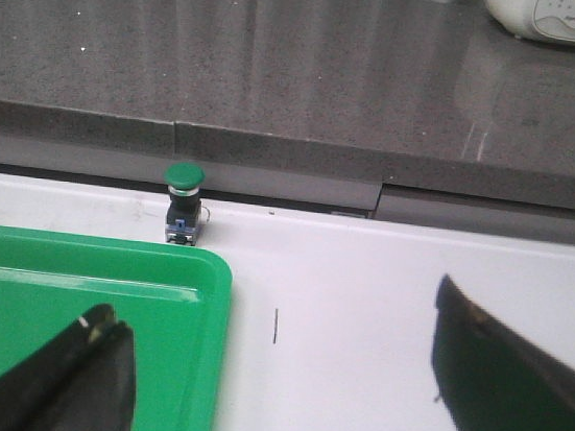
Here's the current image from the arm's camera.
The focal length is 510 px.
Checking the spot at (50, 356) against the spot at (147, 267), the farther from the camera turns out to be the spot at (147, 267).
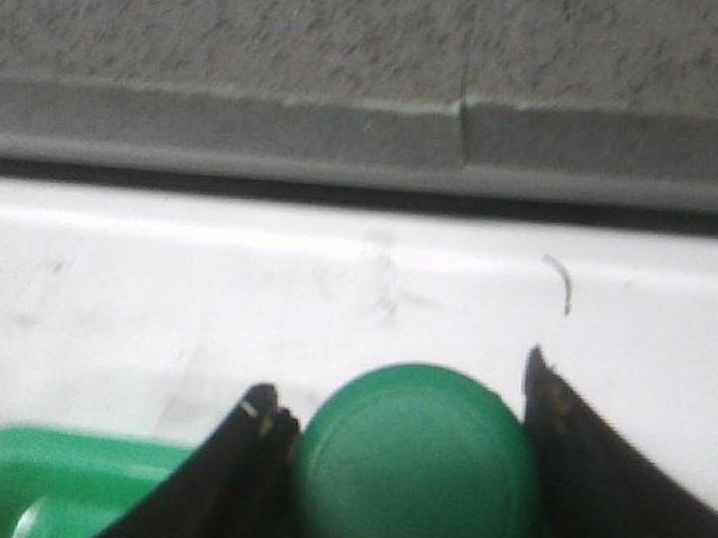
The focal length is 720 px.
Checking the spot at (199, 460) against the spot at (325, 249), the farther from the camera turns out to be the spot at (325, 249).
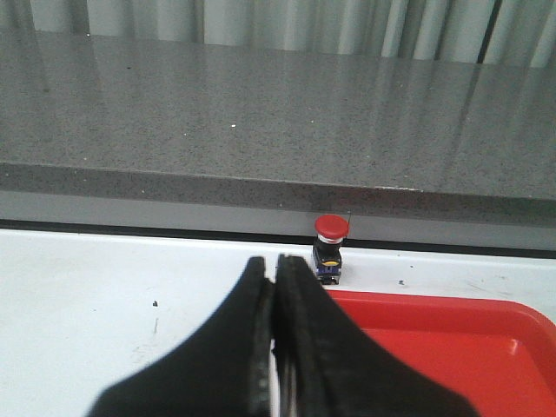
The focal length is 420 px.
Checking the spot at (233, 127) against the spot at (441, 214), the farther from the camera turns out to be the spot at (233, 127).
